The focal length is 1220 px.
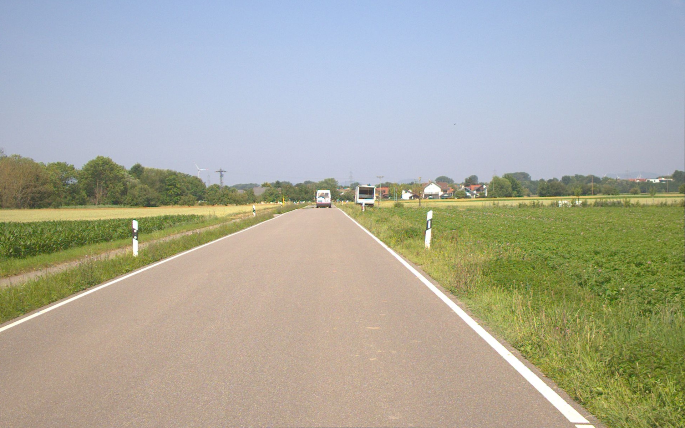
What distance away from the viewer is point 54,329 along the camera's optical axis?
1434cm

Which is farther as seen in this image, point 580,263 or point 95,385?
point 580,263

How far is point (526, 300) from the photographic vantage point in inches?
546

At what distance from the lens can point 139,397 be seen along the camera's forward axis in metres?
9.15

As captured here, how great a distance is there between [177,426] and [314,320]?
20.8 ft

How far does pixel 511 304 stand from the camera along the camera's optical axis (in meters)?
14.9

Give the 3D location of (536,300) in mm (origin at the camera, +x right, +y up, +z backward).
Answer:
(2183, -999, -13582)

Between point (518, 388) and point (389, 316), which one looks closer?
point (518, 388)

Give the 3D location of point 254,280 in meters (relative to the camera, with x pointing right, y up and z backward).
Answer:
(-1.46, -1.21, -20.83)

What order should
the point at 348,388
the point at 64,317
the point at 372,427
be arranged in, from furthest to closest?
the point at 64,317 > the point at 348,388 > the point at 372,427

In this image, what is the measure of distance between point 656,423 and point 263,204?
238ft

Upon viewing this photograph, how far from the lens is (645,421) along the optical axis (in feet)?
25.2

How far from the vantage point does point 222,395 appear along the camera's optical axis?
903cm

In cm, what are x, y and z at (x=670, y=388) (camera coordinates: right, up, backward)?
(218, -118, -807)

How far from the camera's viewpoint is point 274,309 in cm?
1549

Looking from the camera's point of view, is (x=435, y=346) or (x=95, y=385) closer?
(x=95, y=385)

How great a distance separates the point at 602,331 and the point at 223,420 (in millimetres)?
4077

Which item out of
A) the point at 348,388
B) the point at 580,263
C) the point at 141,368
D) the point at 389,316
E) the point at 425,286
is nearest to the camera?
the point at 348,388

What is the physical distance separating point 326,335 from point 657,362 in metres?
4.64

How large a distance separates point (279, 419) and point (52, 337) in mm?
5929

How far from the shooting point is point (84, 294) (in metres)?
19.5

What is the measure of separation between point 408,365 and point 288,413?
2494 millimetres

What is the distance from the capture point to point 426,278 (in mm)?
21062
